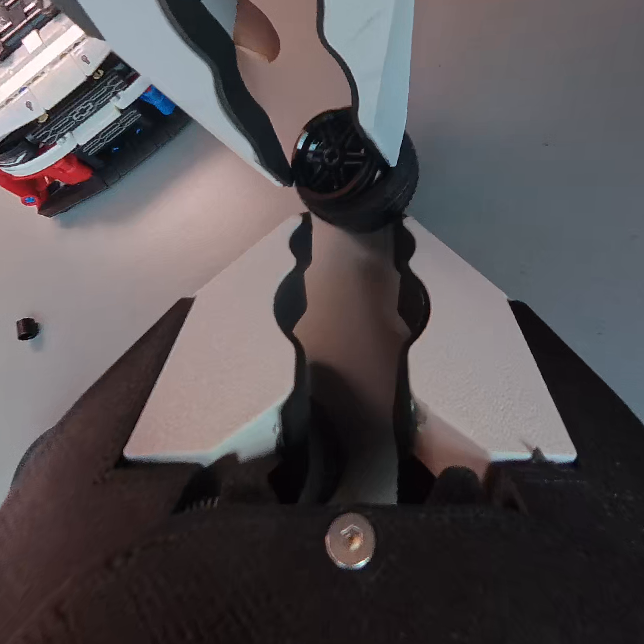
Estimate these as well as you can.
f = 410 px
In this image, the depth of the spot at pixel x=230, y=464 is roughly 0.07 meters.
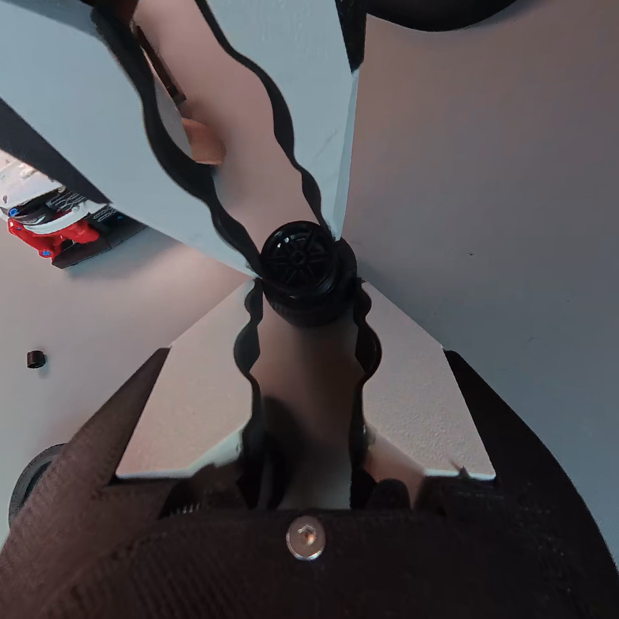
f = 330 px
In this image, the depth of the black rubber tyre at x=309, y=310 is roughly 0.14 meters.
